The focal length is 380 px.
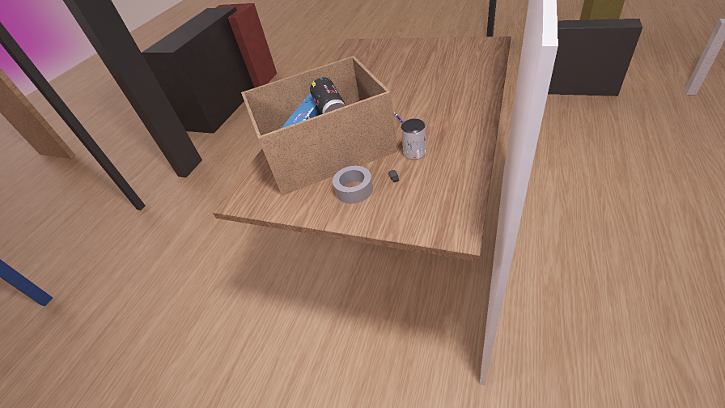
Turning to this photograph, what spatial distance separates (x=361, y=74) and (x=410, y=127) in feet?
0.923

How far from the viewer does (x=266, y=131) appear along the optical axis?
4.464 ft

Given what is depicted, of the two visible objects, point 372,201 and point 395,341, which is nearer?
point 372,201

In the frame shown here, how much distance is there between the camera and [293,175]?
116.3cm

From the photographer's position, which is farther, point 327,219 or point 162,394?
point 162,394

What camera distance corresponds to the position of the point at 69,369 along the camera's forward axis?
1.781 metres

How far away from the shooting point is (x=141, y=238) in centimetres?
233.2

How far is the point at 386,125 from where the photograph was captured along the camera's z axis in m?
1.179

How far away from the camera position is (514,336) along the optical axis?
5.193 feet

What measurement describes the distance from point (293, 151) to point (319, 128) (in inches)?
4.02

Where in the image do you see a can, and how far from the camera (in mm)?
[413, 138], 1161 mm

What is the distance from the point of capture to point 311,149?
1.130 meters

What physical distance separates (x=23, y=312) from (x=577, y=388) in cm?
271.0

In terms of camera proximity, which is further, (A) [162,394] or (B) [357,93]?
(A) [162,394]

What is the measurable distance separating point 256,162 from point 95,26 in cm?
142.9

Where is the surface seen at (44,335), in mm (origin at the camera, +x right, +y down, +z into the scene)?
(-1613, 666, 1937)

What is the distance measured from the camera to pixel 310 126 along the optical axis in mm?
1080

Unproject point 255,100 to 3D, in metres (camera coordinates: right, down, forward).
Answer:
(-0.358, -0.344, 1.275)

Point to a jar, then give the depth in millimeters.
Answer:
(326, 95), 1132 millimeters
